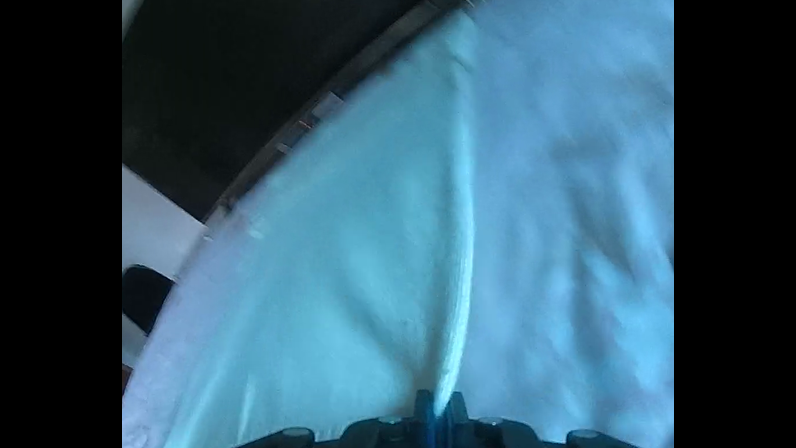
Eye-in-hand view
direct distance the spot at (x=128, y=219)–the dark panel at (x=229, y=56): 1323 mm
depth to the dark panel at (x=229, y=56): 1120 mm
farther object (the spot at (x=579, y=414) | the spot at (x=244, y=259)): The spot at (x=244, y=259)
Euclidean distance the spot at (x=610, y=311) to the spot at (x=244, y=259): 466 mm
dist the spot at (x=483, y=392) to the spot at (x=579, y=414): 38 mm
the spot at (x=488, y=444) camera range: 90 mm
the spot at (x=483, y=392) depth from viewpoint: 145 mm
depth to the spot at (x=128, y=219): 1964 mm
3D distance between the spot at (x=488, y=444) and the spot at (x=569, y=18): 340 mm
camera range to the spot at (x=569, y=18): 312 mm
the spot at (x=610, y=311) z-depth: 128 mm
